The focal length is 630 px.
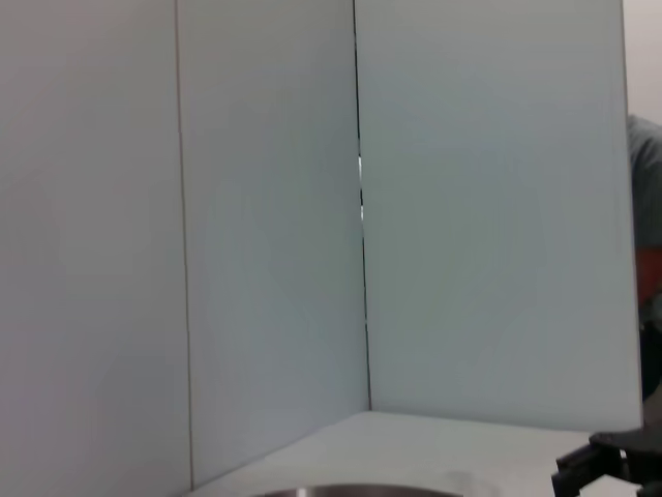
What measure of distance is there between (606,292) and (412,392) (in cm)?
33.1

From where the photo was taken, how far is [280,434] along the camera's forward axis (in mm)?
831

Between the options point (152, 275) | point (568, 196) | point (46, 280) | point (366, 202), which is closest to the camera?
point (46, 280)

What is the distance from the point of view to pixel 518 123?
907mm

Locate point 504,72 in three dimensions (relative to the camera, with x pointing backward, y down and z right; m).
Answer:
(-0.919, -0.258, 0.261)

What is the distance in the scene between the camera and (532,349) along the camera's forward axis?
901 millimetres

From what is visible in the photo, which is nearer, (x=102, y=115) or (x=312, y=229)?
(x=102, y=115)

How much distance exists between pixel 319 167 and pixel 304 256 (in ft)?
0.464

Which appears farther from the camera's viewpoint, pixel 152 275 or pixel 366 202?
pixel 366 202

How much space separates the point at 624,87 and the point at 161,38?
1.936 ft

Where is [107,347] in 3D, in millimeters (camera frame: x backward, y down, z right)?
(-605, 92, -207)

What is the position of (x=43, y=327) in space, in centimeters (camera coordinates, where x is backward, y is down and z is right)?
(-54.9, 6.6, -24.2)

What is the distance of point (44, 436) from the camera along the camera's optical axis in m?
0.546

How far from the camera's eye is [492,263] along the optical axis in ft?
3.051

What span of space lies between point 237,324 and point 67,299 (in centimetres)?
24.0

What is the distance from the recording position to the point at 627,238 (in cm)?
83.6

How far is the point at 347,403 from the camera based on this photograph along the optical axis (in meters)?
0.983

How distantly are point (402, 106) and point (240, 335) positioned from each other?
0.469m

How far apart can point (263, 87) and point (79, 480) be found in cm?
51.9

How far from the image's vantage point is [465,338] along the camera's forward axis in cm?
95.5

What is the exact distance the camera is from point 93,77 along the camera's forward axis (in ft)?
1.989

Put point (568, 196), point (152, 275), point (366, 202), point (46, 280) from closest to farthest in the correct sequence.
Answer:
point (46, 280)
point (152, 275)
point (568, 196)
point (366, 202)

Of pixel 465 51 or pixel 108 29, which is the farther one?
pixel 465 51
